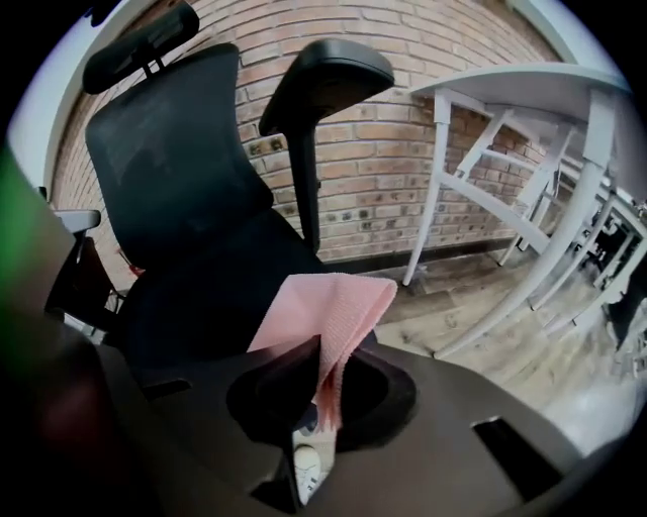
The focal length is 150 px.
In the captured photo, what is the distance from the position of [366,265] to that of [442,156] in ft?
1.848

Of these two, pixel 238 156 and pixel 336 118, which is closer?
pixel 238 156

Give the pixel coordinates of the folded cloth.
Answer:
[326,310]

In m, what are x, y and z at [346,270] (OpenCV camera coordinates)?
(0.106, 0.058, 0.780)

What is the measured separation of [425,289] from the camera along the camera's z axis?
2.186 feet

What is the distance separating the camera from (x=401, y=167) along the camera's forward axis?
46.5 cm

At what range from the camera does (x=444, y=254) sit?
753 mm

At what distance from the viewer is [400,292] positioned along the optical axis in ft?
2.228

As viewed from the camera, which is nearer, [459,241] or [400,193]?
[400,193]

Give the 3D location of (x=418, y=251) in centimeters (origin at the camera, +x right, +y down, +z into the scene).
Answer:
(36.0, -2.8, 54.4)

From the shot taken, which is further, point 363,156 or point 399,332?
point 399,332

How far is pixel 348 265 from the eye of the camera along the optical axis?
76.0cm

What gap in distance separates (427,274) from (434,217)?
296 mm

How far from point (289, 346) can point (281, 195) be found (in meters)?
0.541

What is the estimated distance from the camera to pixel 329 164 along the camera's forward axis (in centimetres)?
45.8

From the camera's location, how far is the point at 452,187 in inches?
12.21

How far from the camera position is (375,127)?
381 mm

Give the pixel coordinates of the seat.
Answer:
(212,304)

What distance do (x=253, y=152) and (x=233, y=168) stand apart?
0.150 m
